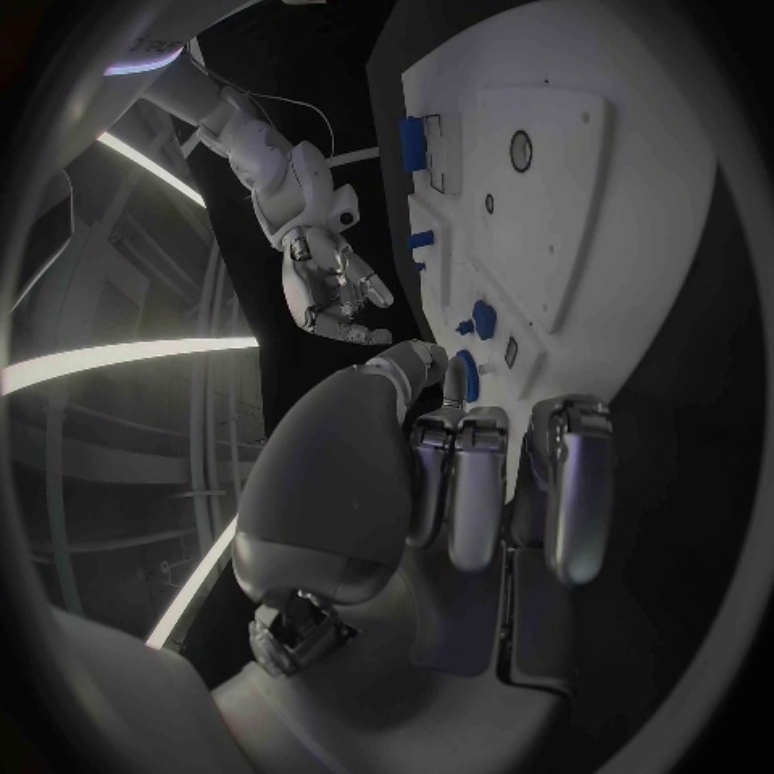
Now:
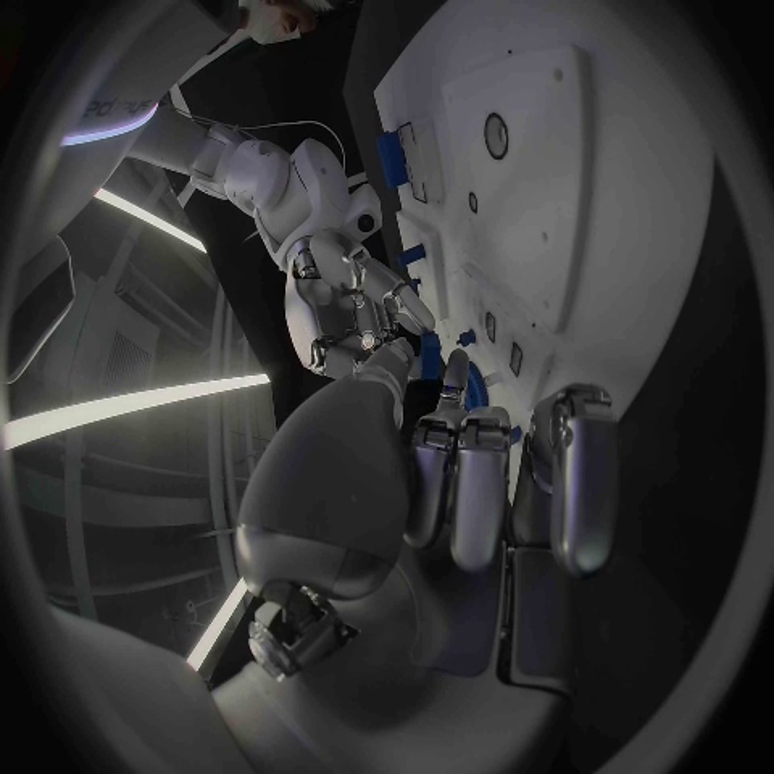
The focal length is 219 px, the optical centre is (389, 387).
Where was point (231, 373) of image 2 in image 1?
[219, 333]
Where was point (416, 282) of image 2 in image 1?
[420, 267]
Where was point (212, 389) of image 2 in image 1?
[198, 347]
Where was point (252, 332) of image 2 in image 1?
[244, 294]
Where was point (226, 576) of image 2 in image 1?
[201, 539]
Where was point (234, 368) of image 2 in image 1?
[222, 328]
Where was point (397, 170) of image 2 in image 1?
[416, 155]
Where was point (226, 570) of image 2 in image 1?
[202, 532]
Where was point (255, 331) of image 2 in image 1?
[248, 293]
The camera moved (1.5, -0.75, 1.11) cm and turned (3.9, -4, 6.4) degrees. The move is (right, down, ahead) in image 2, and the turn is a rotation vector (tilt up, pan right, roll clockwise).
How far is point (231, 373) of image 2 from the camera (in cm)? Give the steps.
In image 1: (219, 333)
Lens distortion: too large to triangulate
Estimated depth ≈ 207.6 cm
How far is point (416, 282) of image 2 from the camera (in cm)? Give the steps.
In image 1: (420, 267)
Lens distortion: too large to triangulate
Estimated depth ≈ 34.4 cm
